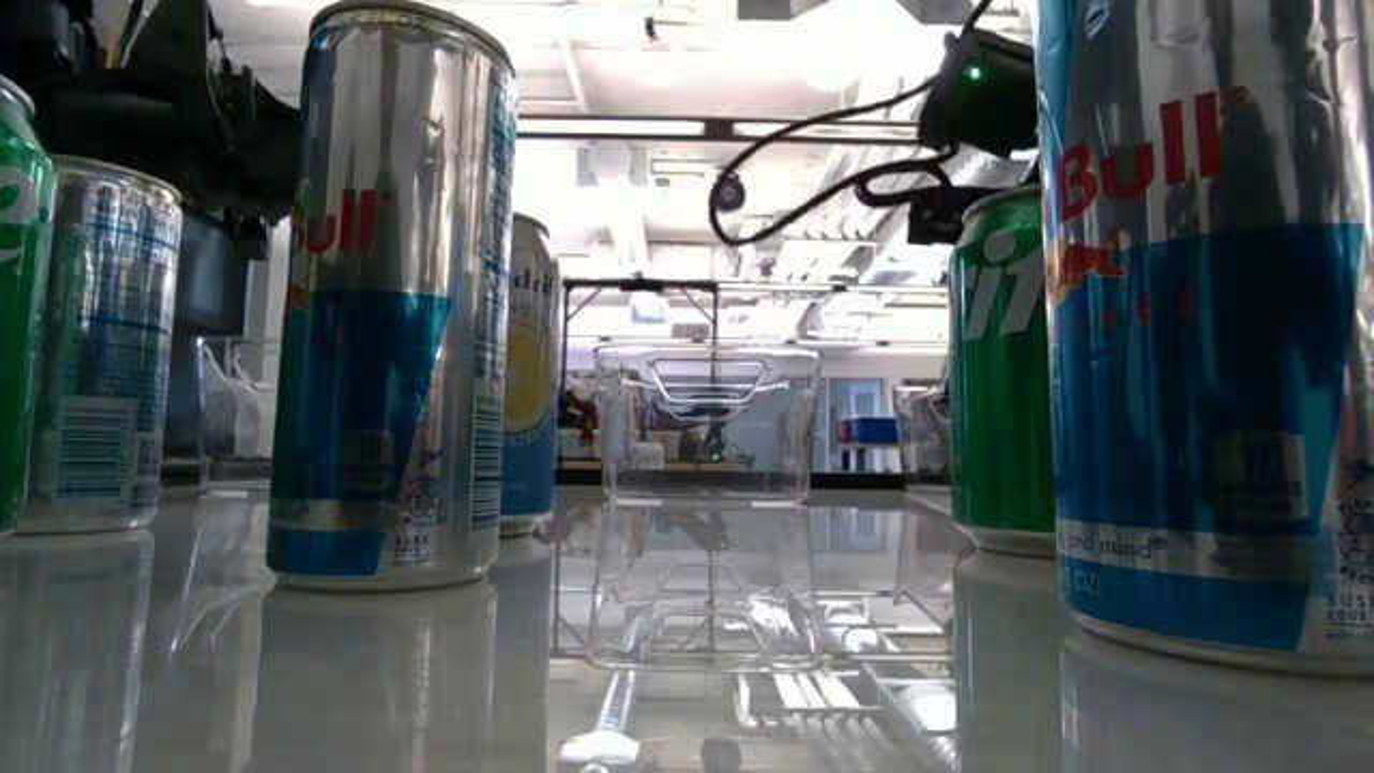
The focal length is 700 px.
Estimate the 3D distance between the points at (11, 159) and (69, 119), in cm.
3.5
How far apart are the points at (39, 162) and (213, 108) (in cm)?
11.0
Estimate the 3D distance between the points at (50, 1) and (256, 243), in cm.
15.6
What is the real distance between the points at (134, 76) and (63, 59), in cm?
4.6
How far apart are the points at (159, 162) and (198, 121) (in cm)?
5.8
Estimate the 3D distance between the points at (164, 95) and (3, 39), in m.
0.11
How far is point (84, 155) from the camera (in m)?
0.37
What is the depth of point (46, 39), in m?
0.38
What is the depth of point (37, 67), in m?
0.38
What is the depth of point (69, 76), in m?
0.40
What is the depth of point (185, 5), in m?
0.34
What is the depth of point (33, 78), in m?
0.39
